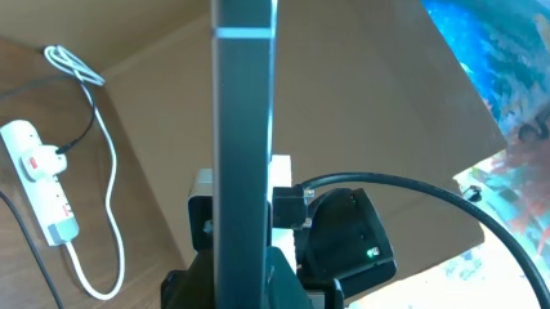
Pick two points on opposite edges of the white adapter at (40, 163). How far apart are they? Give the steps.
Real size ~ 20.2 cm
Edge pixels: (21, 120), (73, 238)
Size in the image = sqrt((73 - 21)**2 + (238 - 120)**2) = 129 px
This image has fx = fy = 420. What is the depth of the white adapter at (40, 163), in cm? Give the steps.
Distance = focal length * real size / size in the image = 420 * 20.2 / 129 = 65.8 cm
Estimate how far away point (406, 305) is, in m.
2.277
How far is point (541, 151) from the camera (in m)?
2.139
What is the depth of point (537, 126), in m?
2.149
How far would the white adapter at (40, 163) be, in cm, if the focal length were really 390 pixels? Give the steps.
Distance = focal length * real size / size in the image = 390 * 20.2 / 129 = 61.1 cm
